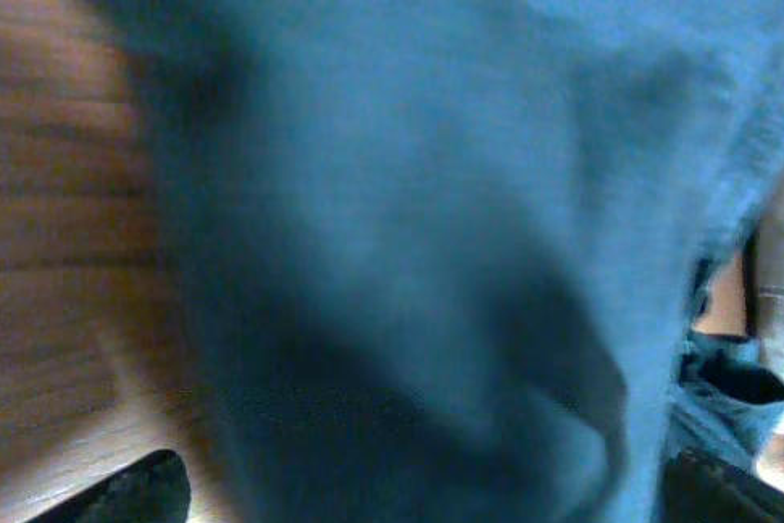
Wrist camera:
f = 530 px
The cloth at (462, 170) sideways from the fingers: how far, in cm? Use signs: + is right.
+1.0
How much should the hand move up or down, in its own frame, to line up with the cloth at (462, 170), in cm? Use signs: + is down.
-3.7
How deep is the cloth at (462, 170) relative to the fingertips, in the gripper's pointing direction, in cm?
8.1
